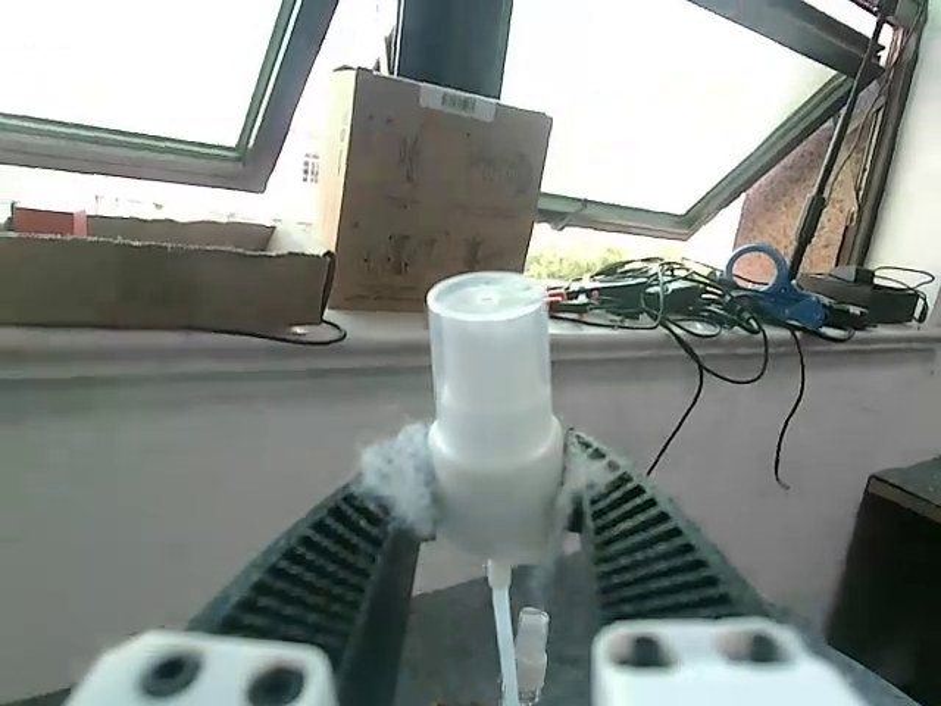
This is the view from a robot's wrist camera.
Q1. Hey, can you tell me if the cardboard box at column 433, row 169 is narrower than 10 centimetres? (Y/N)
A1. N

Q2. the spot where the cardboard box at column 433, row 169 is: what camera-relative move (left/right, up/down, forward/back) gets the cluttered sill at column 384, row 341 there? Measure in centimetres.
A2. right: 3.5, up: 16.0 and forward: 8.0

